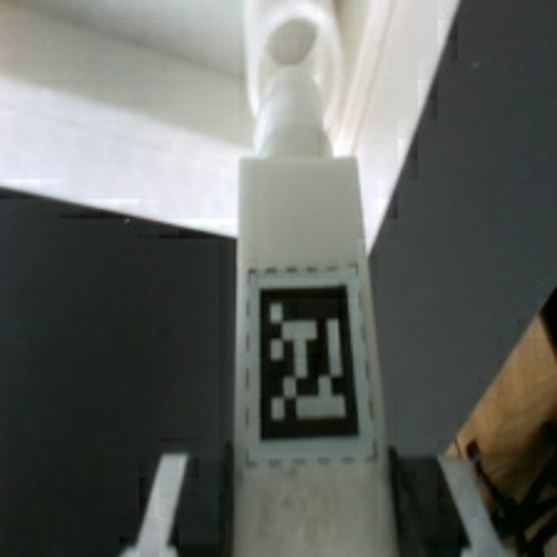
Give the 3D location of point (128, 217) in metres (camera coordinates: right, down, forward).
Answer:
(-0.074, -0.015, 0.190)

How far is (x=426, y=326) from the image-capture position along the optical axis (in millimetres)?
249

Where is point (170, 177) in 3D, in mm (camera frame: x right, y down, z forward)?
(-42, -20, 146)

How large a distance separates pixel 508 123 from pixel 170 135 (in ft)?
0.509

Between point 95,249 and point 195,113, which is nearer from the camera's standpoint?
point 195,113

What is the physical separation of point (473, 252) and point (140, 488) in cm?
25.2

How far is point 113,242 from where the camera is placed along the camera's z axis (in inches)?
7.68

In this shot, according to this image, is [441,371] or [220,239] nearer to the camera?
[220,239]

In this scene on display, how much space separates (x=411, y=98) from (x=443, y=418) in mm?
204

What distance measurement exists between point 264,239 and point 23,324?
0.629ft

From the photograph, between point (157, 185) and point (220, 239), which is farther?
point (220, 239)

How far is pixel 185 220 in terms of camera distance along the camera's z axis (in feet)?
0.506

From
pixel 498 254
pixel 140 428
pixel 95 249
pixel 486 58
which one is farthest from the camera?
pixel 140 428

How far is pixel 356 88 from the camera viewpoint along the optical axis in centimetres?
13.7

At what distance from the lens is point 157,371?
0.796 ft

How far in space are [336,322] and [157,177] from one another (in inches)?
3.66

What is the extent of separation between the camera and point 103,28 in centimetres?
14.7

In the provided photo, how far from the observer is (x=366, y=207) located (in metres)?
0.160

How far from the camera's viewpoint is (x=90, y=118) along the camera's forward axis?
0.134 metres

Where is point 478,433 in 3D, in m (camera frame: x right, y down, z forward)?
(0.814, 0.373, 1.637)

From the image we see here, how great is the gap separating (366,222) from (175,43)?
0.283ft

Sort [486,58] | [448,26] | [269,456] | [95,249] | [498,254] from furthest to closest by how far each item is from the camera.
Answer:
[498,254], [95,249], [486,58], [448,26], [269,456]

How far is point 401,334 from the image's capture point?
250mm
